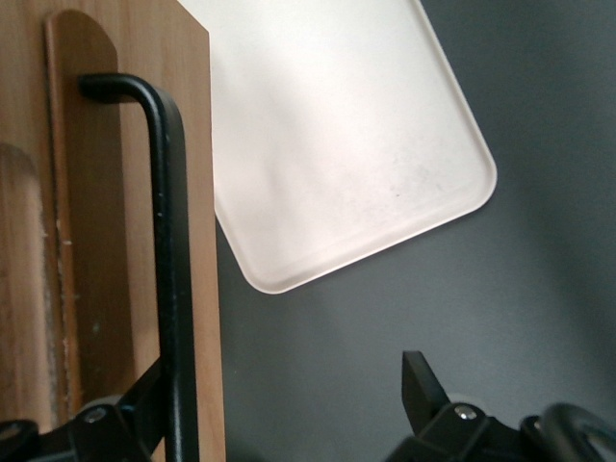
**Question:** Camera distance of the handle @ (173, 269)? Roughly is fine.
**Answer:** around 12 cm

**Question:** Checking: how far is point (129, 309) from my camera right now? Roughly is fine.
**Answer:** around 15 cm

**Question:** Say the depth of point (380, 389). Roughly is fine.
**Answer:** around 39 cm

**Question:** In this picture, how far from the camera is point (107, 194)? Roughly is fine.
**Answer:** around 14 cm

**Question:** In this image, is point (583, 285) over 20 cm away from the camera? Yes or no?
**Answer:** yes

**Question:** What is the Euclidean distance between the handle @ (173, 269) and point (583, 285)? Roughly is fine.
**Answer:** around 38 cm

